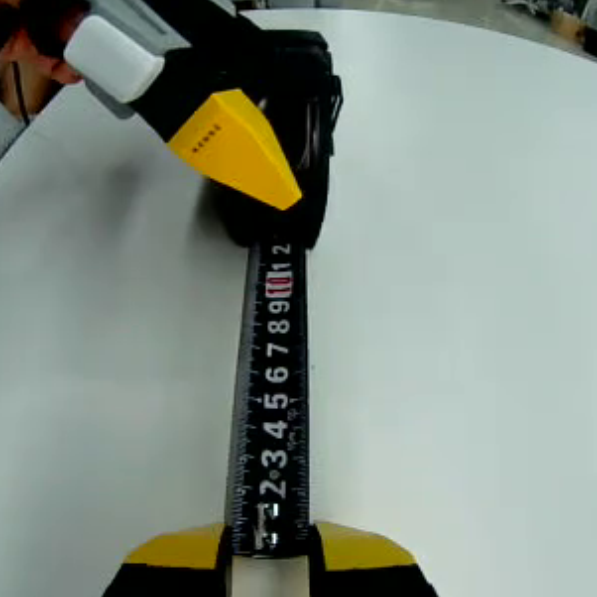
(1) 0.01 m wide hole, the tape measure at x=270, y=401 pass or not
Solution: nope
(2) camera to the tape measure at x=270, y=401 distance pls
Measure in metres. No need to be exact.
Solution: 0.13 m
